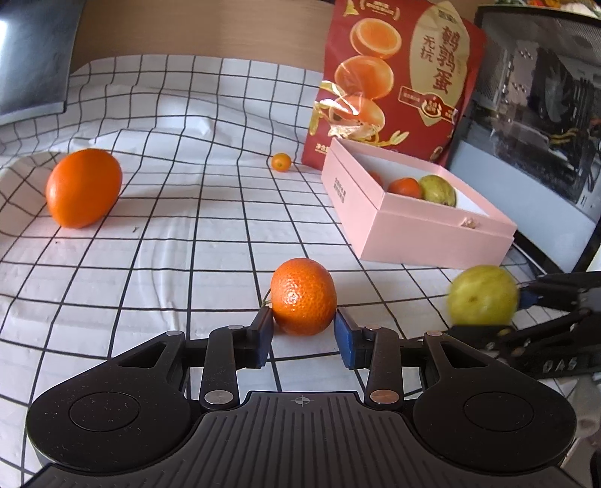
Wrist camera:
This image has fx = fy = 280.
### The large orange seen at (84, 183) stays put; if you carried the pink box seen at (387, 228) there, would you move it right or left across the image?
Left.

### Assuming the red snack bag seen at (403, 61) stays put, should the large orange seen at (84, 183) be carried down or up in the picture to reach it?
Up.

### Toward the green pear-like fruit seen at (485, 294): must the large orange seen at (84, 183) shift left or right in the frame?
Right.

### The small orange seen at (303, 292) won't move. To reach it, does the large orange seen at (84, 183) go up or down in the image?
Down.

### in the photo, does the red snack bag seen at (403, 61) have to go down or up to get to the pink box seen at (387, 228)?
Down.

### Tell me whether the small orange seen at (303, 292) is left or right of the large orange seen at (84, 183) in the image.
Right.

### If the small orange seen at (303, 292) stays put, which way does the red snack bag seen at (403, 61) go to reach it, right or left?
Left.

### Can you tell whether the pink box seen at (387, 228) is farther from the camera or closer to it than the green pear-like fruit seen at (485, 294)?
Farther.

